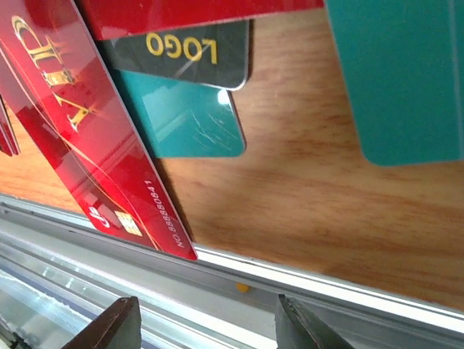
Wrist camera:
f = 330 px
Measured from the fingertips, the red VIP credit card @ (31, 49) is 84 millimetres away.
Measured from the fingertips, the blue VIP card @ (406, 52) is 79 millimetres away.
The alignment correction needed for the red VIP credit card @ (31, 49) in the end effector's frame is 43 millimetres to the left and 70 millimetres up.
